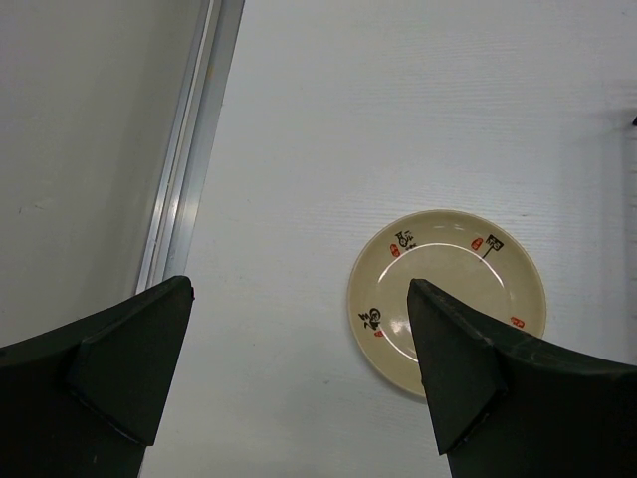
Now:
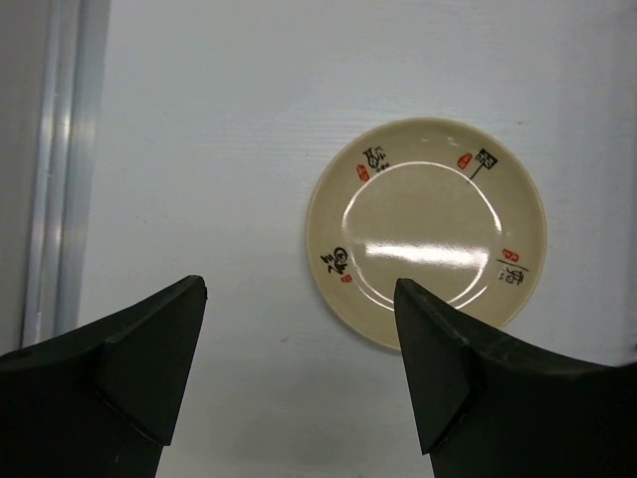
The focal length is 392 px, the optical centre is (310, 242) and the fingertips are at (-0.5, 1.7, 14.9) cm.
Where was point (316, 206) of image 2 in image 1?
[356, 274]
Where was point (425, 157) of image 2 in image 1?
[445, 240]
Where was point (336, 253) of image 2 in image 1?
[371, 312]
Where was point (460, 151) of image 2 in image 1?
[473, 236]
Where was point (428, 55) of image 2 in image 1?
[449, 163]
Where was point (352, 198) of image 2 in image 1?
[385, 269]
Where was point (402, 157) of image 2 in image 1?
[426, 239]
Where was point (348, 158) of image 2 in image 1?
[383, 239]
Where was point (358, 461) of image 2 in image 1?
out of view
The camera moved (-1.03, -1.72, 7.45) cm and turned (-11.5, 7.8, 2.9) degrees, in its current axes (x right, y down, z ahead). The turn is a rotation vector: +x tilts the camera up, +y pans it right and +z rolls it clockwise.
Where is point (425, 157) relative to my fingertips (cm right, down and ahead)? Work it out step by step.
Match in image 1: (445, 240)
Lens distortion: small
With the camera's turn undone = (445, 240) rotated by (11.5, -7.8, -2.9) degrees = (388, 156)
Parallax in x = 388 - 425 = -37 px
Pixels from centre = 388 - 310 = 78 px
Depth = (focal length × move right - pixels from centre × move ahead) / parallax = (392 × (-1.03) - 78 × 7.45) / (-37) = (-403.76 - 581.1) / (-37) = -984.86 / (-37) = 26.6 cm
Right of the camera = (x - centre x) × depth / focal length = (425 - 310) × 26.6 / 392 = 7.8 cm
Down from the camera = (y - centre y) × depth / focal length = (157 - 242) × 26.6 / 392 = -5.8 cm
Offset = (right, down, depth) - fingertips = (7.8, -5.8, 26.6) - (-0.5, 1.7, 14.9) = (8.3, -7.5, 11.7) cm
Between the fingers? no
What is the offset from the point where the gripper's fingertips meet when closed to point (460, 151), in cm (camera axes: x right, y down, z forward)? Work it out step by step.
Match in image 1: (473, 236)
Lens distortion: small
With the camera's turn undone = (473, 236) rotated by (11.5, -7.8, -2.9) degrees = (414, 151)
Parallax in x = 414 - 460 = -46 px
Pixels from centre = 414 - 310 = 104 px
Depth = (focal length × move right - pixels from centre × move ahead) / parallax = (392 × (-1.03) - 104 × 7.45) / (-46) = (-403.76 - 774.8) / (-46) = -1178.56 / (-46) = 25.6 cm
Right of the camera = (x - centre x) × depth / focal length = (460 - 310) × 25.6 / 392 = 9.8 cm
Down from the camera = (y - centre y) × depth / focal length = (151 - 242) × 25.6 / 392 = -5.9 cm
Offset = (right, down, depth) - fingertips = (9.8, -5.9, 25.6) - (-0.5, 1.7, 14.9) = (10.3, -7.6, 10.7) cm
Between the fingers? no
